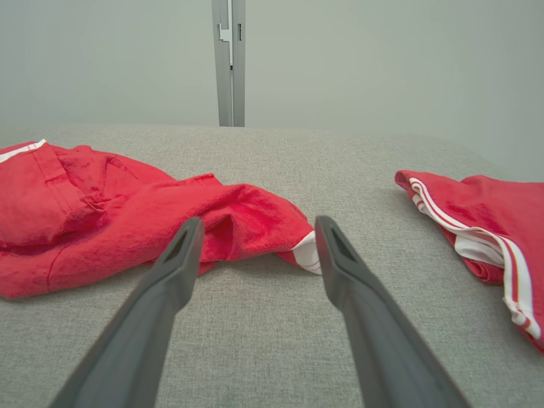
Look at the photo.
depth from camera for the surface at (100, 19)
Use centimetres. 57.3 cm.
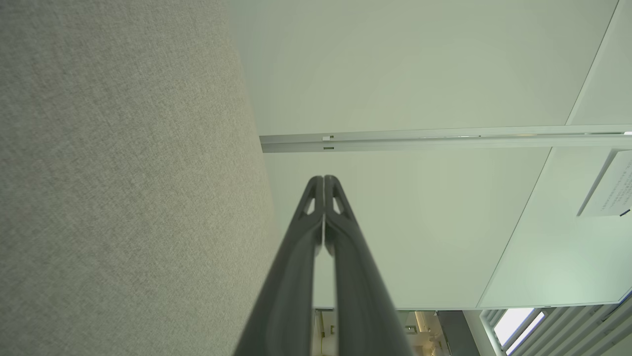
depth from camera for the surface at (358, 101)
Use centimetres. 67.6 cm.
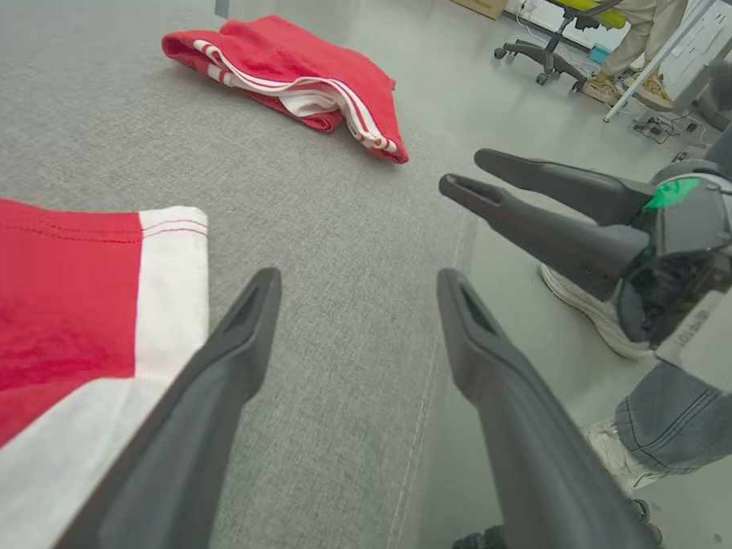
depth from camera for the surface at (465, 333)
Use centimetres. 8.8 cm.
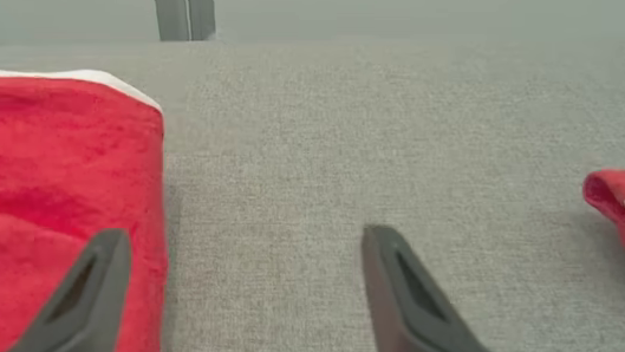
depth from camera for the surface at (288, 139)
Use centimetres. 29.8 cm.
